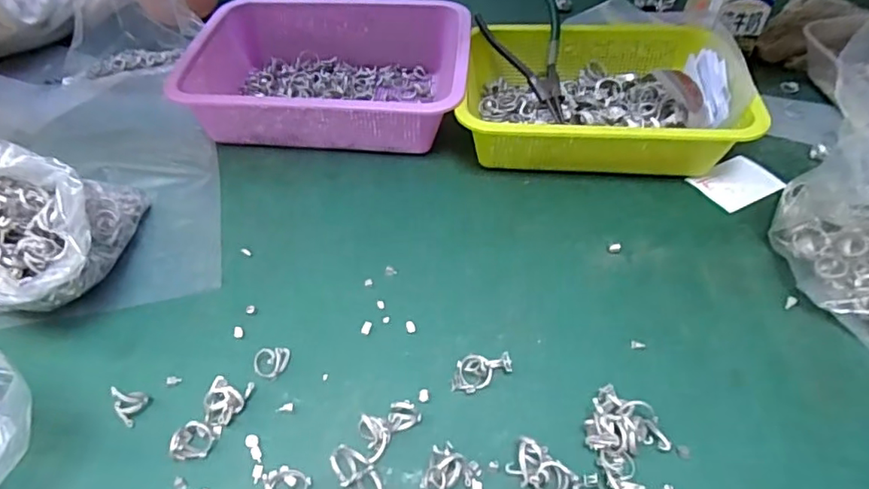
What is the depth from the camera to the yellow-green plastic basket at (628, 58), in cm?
58.2
